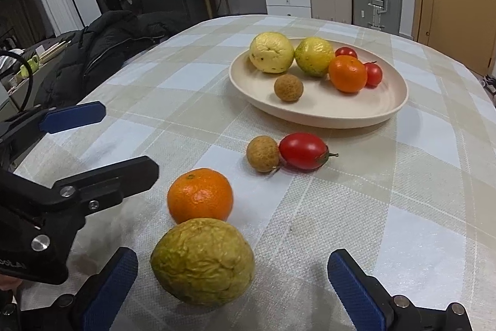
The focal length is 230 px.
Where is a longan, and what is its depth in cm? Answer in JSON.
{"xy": [262, 154], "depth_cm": 16.2}
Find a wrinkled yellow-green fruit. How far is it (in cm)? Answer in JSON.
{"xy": [203, 261], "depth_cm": 9.6}
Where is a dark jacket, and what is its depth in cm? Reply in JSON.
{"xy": [99, 50], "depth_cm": 58.7}
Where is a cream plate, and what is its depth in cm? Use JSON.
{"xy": [354, 111], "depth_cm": 20.3}
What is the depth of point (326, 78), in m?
0.241
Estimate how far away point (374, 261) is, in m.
0.122
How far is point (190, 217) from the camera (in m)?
0.132
